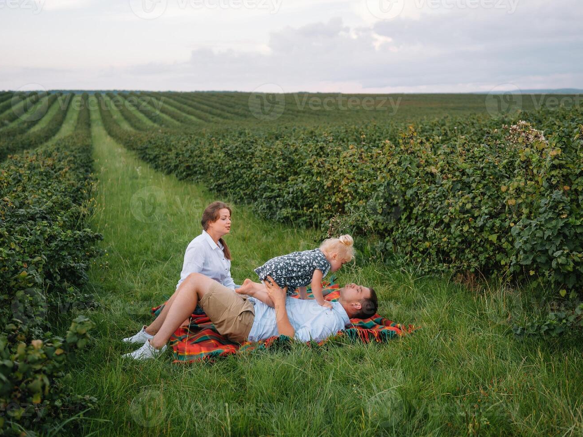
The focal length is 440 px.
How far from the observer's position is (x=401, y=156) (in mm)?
5386

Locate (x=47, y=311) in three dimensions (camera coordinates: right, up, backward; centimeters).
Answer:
(-224, -85, -407)

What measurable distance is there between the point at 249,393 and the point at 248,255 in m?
3.55

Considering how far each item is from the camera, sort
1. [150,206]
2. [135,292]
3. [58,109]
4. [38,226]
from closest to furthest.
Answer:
[38,226] < [135,292] < [150,206] < [58,109]

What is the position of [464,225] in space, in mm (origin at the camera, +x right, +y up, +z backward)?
(1739, -74, -4392)

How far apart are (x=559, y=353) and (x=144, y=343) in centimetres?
342

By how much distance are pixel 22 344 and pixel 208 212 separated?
2420 millimetres

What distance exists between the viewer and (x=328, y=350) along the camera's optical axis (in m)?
3.64

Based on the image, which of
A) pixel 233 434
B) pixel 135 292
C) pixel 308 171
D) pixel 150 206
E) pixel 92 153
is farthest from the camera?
pixel 92 153

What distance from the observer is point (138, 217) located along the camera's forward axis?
28.7 feet

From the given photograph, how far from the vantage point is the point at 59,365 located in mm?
2278

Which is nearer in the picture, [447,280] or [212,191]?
[447,280]

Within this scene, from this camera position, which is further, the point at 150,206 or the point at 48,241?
the point at 150,206

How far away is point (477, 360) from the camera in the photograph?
3340 millimetres

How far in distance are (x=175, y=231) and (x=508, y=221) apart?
5.52m

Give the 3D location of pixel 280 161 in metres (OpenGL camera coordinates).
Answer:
(-0.20, 1.09, -8.43)

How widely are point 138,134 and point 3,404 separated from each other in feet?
90.8

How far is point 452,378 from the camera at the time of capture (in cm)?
309

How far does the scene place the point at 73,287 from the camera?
4.54 meters

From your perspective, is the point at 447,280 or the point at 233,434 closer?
the point at 233,434

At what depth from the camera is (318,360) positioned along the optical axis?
11.5 feet

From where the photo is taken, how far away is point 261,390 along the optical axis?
3119mm

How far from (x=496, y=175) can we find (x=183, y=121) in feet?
177
